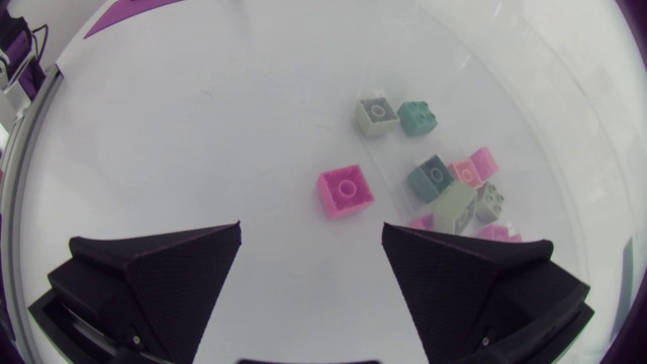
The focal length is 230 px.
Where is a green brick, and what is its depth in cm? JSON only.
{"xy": [419, 121], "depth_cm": 21.2}
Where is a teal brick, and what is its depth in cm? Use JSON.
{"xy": [430, 178], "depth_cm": 18.2}
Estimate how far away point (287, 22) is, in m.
0.301
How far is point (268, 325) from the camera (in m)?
0.129
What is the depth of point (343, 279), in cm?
15.3
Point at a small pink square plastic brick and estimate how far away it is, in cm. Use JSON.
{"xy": [342, 186], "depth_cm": 16.7}
